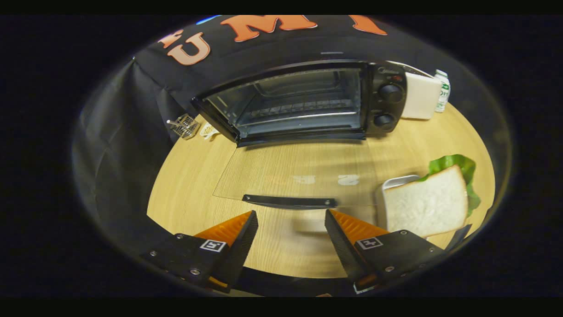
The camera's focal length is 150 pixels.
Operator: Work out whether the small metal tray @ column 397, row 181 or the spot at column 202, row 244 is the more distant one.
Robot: The small metal tray @ column 397, row 181.
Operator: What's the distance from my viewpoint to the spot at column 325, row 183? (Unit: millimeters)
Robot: Maybe 255 millimeters.
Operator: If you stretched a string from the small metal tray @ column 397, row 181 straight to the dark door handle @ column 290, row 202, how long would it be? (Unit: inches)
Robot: ~7.3 inches
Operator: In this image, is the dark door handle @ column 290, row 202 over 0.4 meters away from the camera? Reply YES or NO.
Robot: NO
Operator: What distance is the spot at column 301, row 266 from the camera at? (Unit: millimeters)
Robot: Approximately 182 millimeters.
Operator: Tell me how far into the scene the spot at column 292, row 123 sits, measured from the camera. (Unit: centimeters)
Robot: 33.7 centimeters from the camera.
